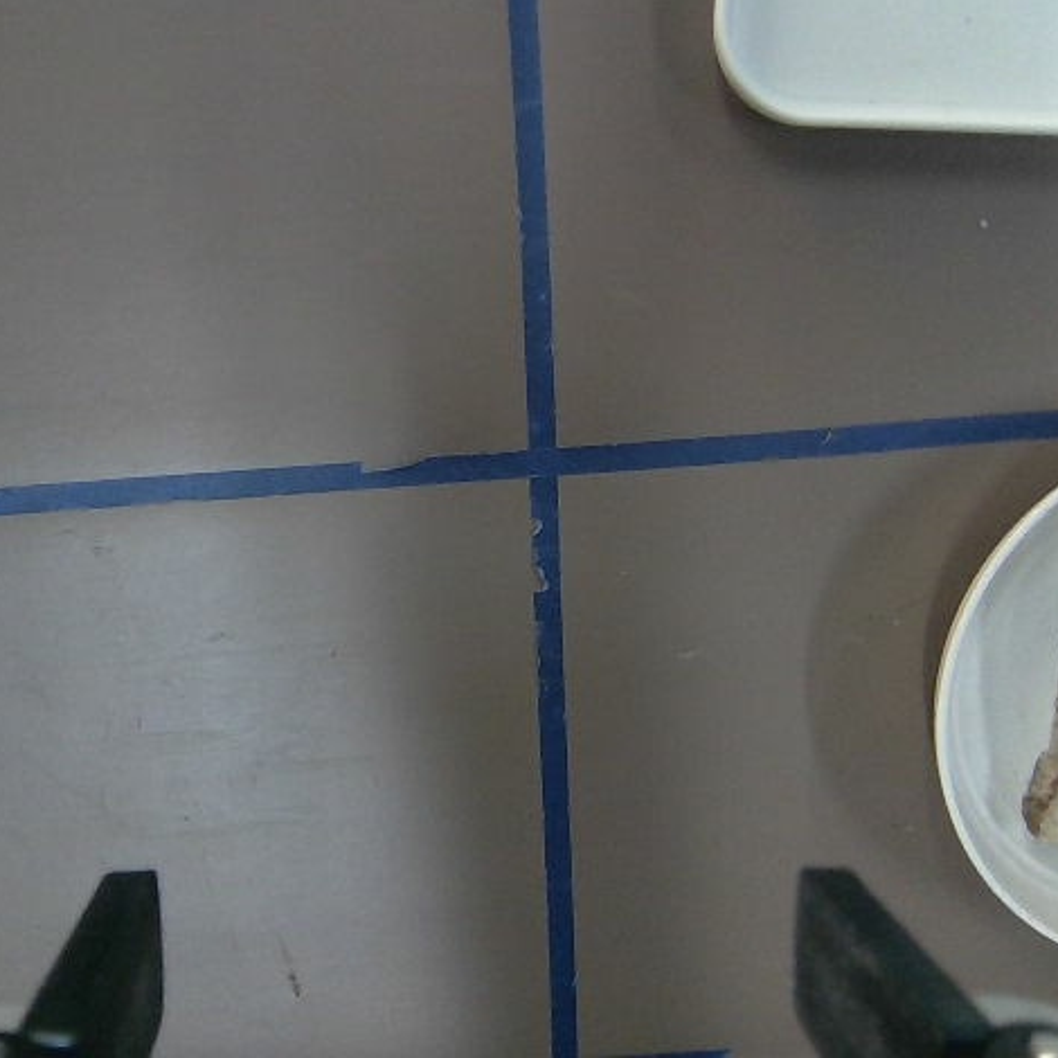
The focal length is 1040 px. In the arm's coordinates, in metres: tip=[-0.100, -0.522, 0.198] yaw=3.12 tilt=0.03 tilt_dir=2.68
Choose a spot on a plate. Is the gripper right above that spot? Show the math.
Plate: pixel (1009, 629)
Going straight down, the gripper lands at: (408, 604)
Gap right in the image: about 0.214 m
Gap up in the image: about -0.011 m
Image right, in the arm's axes = (cos(yaw), sin(yaw)) = (cos(3.12), sin(3.12)) = (-1.000, 0.022)
Image up, in the arm's axes = (-sin(yaw), cos(yaw)) = (-0.022, -1.000)
Move = gap right * image right + gap up * image up = 0.214 * (-1.000, 0.022) + (-0.011) * (-0.022, -1.000) = (-0.214, 0.016) m
New position = tip + move = (-0.100, -0.522) + (-0.214, 0.016) = (-0.314, -0.506) m
Length of the move = sqrt((-0.214)^2 + 0.016^2) = 0.215 m
Lined up (within 0.02 m)? 0.215 >= 0.02, so no
